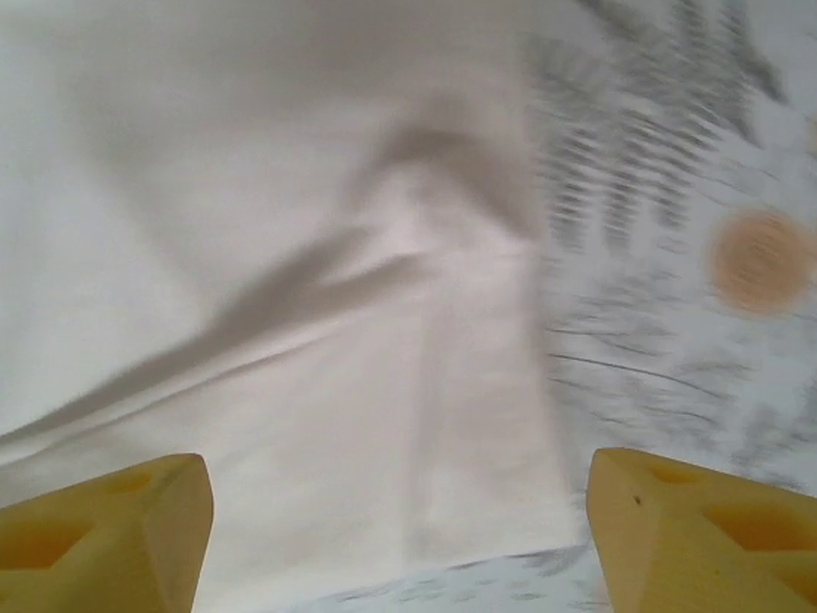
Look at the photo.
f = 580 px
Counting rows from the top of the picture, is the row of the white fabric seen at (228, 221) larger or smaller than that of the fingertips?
Smaller.
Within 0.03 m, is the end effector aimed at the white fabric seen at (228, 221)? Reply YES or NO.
NO
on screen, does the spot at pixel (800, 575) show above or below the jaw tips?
Below.
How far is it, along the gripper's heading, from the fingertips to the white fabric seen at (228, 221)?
0.121 m.
